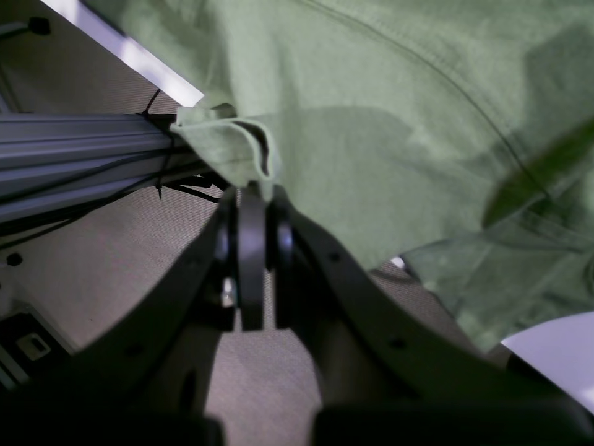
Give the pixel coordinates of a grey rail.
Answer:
(7, 167)

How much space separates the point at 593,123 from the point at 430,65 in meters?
0.079

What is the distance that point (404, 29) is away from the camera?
0.191 meters

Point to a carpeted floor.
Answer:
(112, 259)

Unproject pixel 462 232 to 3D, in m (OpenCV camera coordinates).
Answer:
(0.093, 0.006, 0.204)

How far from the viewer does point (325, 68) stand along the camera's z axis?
0.208m

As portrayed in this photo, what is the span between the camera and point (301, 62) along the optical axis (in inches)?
8.27

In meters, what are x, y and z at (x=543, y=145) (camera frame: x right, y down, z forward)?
(0.122, -0.039, 0.181)

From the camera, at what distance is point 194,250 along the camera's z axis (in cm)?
8.3

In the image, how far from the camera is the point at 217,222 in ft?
0.306

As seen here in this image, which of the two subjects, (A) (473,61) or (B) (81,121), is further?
(B) (81,121)

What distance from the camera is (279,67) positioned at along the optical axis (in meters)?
0.211

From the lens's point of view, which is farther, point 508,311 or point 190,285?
point 508,311

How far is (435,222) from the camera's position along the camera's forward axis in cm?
20.7

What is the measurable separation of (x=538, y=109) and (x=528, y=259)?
0.255ft

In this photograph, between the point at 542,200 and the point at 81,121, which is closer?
the point at 542,200

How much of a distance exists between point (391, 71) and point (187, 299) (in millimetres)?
181

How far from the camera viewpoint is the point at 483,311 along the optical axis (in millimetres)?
211

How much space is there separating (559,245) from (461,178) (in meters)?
0.058
